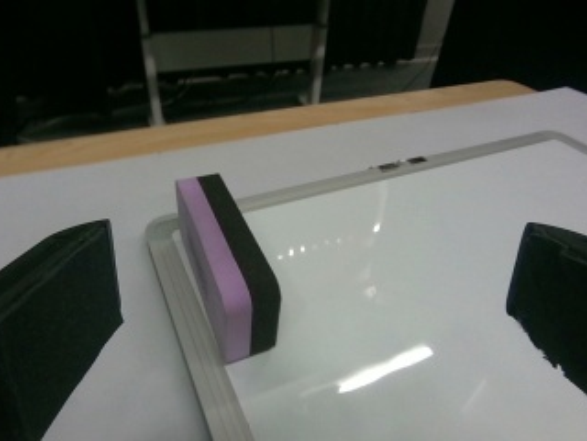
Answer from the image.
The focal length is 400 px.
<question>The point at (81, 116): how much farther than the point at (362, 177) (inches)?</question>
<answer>Measured from the camera, the point at (81, 116) sits behind the point at (362, 177) by 55.0 inches.</answer>
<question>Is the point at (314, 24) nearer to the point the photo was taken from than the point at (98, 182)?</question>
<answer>No.</answer>
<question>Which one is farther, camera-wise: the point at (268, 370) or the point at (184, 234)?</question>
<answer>Looking at the point at (268, 370) and the point at (184, 234), the one further back is the point at (184, 234).</answer>
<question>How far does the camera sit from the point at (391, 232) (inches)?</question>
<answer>The point at (391, 232) is at a depth of 11.6 inches.</answer>
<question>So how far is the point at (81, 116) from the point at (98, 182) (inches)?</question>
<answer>The Euclidean distance from the point at (81, 116) to the point at (98, 182) measures 66.1 inches.</answer>
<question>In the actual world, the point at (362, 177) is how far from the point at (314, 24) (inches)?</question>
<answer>The point at (362, 177) and the point at (314, 24) are 64.8 inches apart.</answer>
